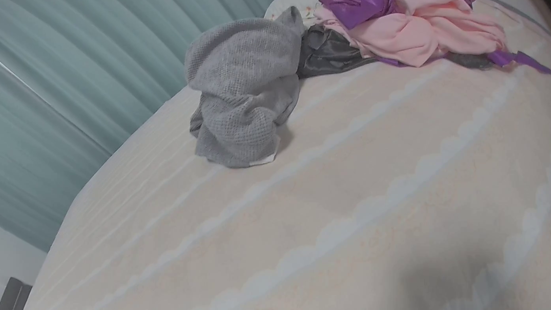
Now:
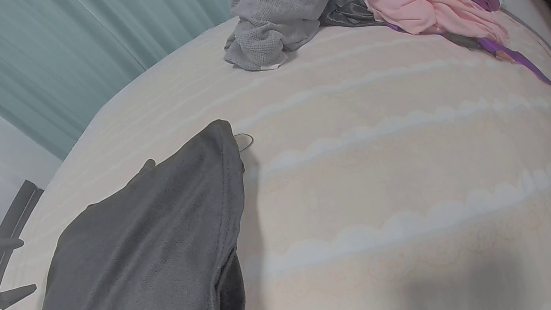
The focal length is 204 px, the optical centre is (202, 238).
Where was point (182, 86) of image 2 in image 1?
[150, 188]
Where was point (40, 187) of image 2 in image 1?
[27, 283]
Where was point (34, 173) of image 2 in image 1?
[18, 270]
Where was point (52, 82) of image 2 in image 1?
[23, 176]
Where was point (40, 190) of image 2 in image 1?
[28, 286]
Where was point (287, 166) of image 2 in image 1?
out of view
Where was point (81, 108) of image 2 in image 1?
[56, 199]
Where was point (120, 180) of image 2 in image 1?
out of view
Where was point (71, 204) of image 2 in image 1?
out of view
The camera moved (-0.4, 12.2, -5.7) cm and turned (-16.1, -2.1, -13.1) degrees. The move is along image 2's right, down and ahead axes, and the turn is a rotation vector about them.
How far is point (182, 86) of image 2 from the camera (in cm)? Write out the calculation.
Match in image 1: (150, 188)
Lens distortion: too large to triangulate
Depth ~ 36.9 cm
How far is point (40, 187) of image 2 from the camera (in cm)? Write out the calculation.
Match in image 1: (27, 283)
Lens distortion: too large to triangulate
Depth ~ 190.3 cm
